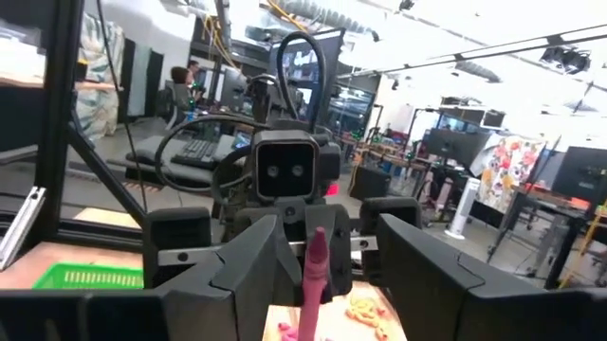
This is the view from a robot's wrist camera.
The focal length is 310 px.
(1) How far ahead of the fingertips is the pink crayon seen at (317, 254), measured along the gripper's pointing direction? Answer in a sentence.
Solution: Along the tool axis, the pink crayon seen at (317, 254) sits beyond the tool tip by 0.8 cm.
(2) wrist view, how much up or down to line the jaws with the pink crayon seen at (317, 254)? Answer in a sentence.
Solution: In gripper coordinates, the vertical delta from the gripper's pointing axis to the pink crayon seen at (317, 254) is 1.8 cm down.
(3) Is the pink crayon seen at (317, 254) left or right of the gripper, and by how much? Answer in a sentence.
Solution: Relative to the jaws, the side-to-side position of the pink crayon seen at (317, 254) is 0.4 cm to the left.
